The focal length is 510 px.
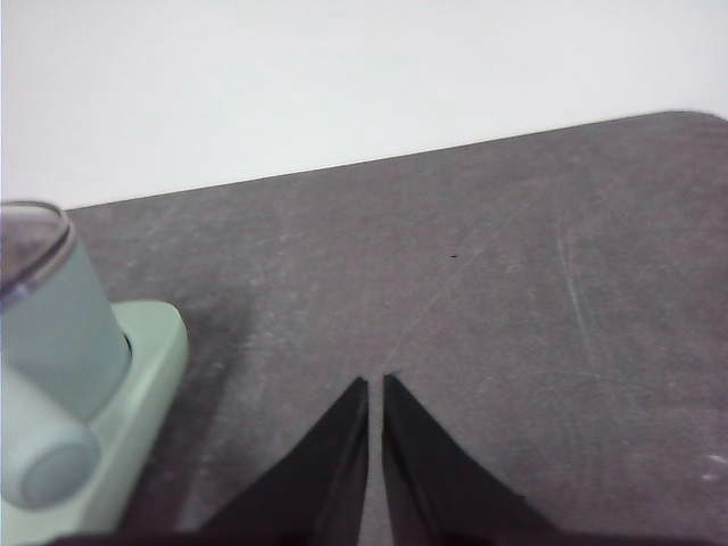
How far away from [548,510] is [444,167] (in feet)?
1.533

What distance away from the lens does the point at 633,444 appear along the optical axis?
0.902ft

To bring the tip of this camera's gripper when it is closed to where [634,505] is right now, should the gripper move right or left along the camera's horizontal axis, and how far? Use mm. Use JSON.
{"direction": "right", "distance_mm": 124}

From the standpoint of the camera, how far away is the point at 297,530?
2.61 inches

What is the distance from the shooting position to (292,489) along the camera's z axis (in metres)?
0.075

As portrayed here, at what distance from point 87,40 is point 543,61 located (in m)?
0.560

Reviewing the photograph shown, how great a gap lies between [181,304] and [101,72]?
371 mm

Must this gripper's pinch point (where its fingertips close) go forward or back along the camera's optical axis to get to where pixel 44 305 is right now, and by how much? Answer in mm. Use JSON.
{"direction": "forward", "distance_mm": 119}

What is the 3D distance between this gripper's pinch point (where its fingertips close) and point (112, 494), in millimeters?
190

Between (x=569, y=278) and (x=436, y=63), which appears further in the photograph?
(x=436, y=63)

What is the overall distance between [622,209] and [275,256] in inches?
13.29

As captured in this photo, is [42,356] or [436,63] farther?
[436,63]

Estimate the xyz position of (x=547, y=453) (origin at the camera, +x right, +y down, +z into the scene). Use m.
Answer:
(0.094, 0.098, 0.278)

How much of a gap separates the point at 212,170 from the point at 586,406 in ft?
1.900

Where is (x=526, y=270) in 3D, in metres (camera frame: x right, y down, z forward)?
(0.127, -0.001, 0.426)

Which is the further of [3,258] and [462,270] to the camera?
[462,270]

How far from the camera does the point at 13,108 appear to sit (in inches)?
26.19

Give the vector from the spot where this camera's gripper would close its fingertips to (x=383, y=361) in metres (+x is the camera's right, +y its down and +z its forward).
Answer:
(0.007, 0.033, 0.236)

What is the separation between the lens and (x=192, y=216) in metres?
0.634

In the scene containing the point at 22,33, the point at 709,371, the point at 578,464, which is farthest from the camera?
the point at 22,33

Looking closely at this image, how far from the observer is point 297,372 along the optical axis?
0.362m

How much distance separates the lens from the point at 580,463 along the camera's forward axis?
269mm

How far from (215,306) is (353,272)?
125mm

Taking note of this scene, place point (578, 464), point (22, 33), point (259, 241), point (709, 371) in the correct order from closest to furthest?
point (578, 464), point (709, 371), point (259, 241), point (22, 33)

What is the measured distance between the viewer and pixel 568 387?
1.029 ft

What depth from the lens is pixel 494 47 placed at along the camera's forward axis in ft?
2.079

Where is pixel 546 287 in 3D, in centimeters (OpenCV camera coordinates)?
(13.6, 1.2, 40.3)
